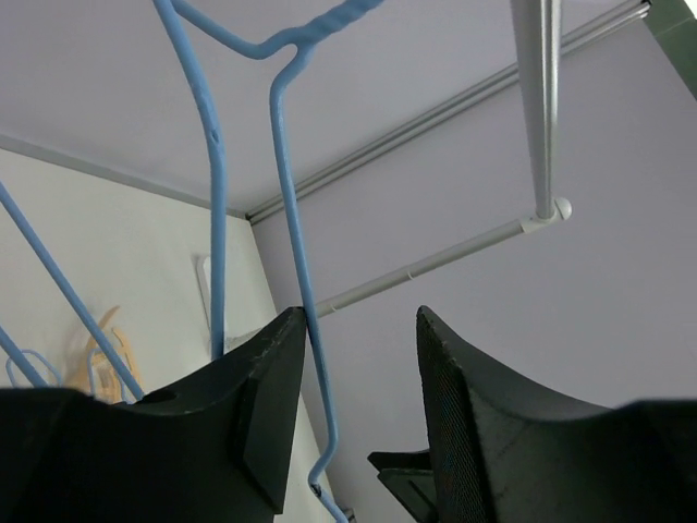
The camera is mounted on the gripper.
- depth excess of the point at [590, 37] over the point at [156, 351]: 0.157 m
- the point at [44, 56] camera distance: 0.506 m
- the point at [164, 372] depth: 0.658 m
